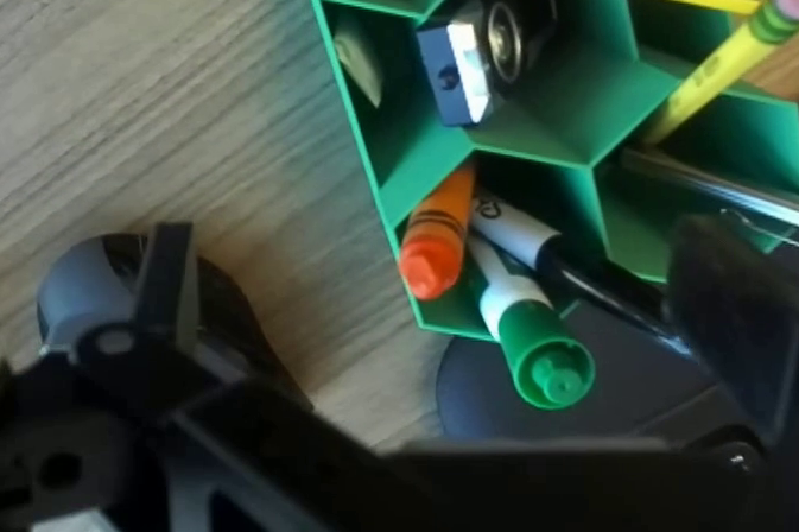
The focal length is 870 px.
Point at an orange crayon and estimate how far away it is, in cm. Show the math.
Location: (430, 260)
Endpoints: (407, 224), (466, 233)
Span in pixels = √((466 - 407)² + (233 - 224)²) = 60 px
Real span ≈ 1.4 cm
Distance from the camera = focal length · real span / span in pixels = 870 · 1.4 / 60 = 20.3 cm
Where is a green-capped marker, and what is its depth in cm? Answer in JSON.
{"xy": [551, 365], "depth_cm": 19.4}
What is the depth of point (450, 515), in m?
0.076
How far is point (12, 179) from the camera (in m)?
0.305
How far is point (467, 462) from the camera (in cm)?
9.5
